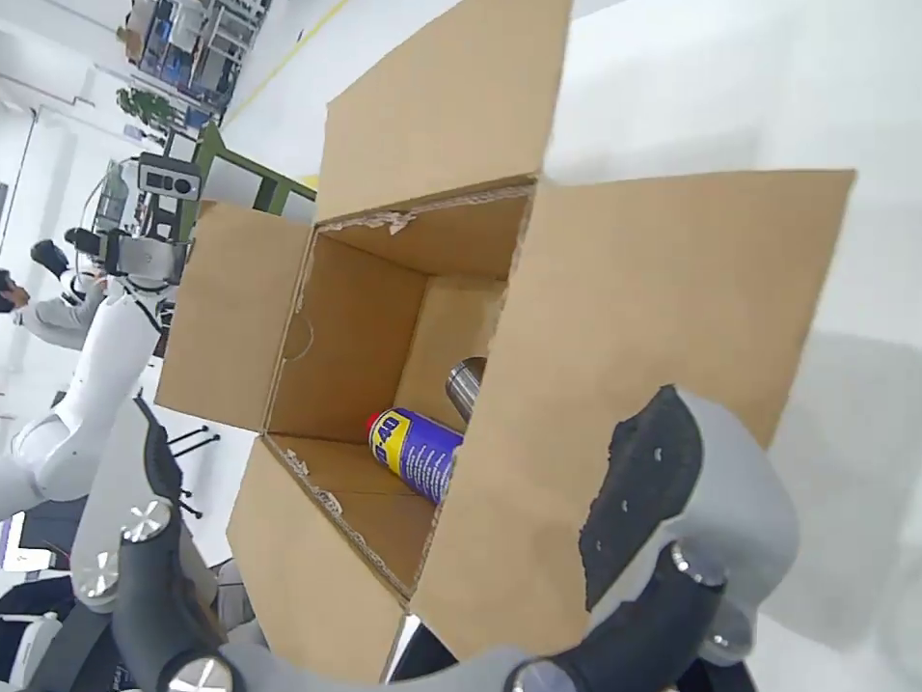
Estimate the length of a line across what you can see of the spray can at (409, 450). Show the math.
Real size ~ 6.0 cm
Edge pixels: (397, 475), (427, 418)
Size in pixels = sqrt((427 - 397)**2 + (475 - 418)**2) = 64 px
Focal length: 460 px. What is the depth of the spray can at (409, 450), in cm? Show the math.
Depth = focal length * real size / size in pixels = 460 * 6.0 / 64 = 43.1 cm
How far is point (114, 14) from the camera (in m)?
5.263
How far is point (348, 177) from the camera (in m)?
0.406
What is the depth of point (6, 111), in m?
5.441
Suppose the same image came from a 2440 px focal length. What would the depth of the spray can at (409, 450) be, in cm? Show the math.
Depth = focal length * real size / size in pixels = 2440 * 6.0 / 64 = 228.8 cm
